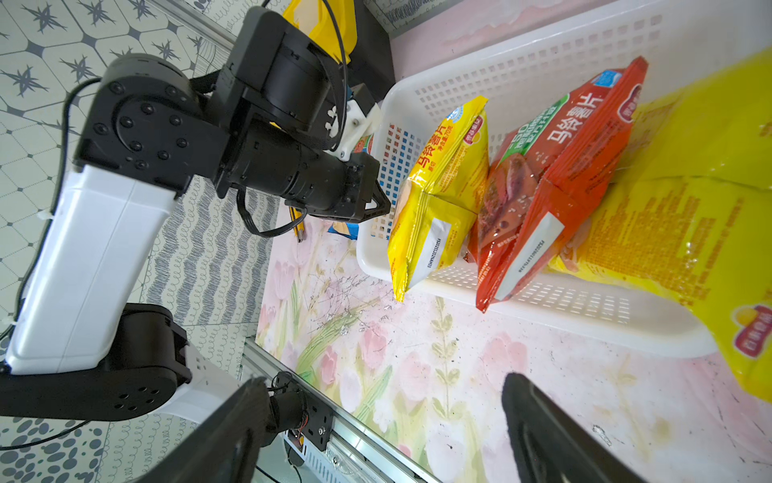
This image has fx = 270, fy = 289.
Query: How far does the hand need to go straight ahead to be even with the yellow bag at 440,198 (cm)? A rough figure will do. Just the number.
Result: 14
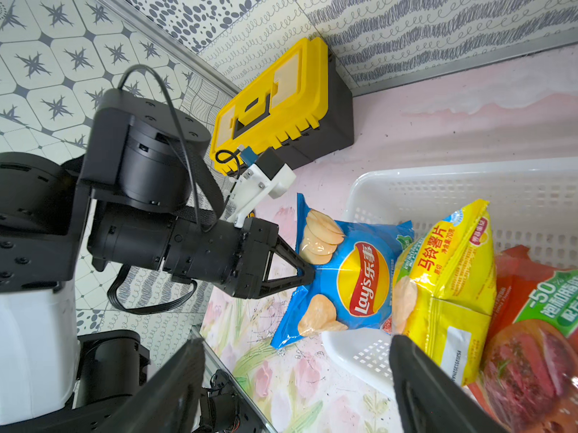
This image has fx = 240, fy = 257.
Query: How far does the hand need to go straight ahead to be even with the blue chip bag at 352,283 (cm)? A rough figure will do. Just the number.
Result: 14
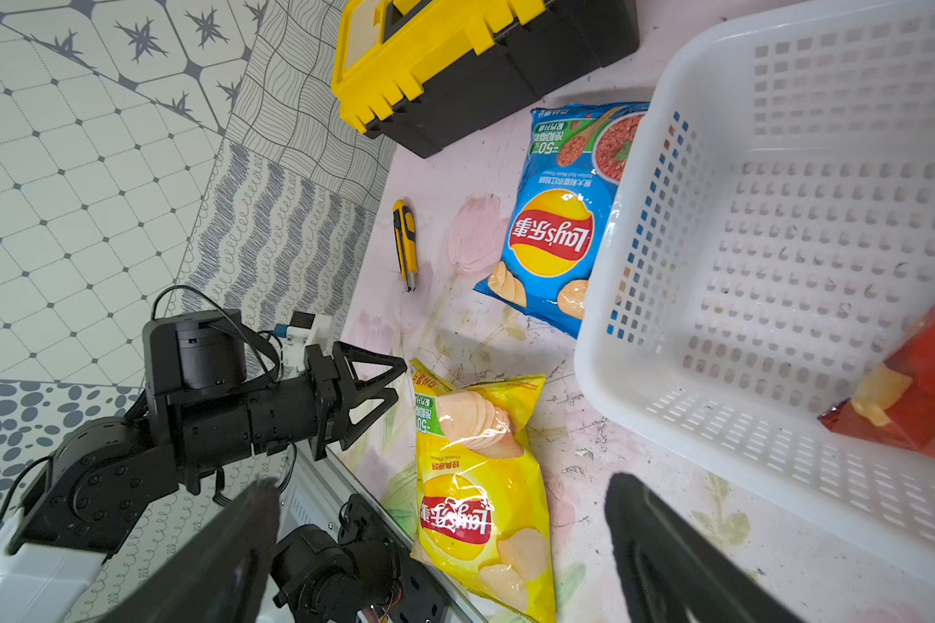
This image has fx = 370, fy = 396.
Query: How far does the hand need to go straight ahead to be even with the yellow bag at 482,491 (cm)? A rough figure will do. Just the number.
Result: 17
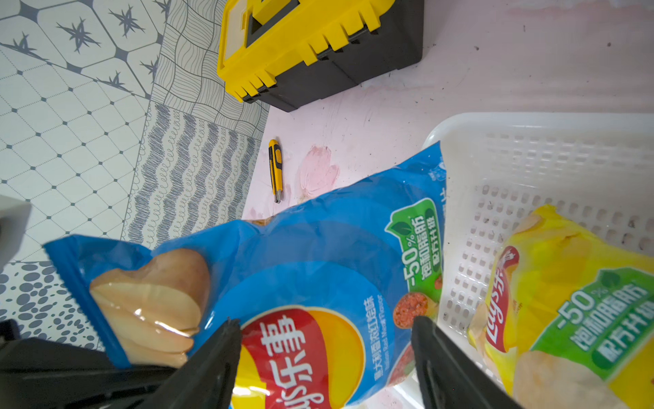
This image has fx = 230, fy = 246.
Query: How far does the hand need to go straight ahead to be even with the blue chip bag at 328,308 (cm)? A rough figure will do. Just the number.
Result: 2
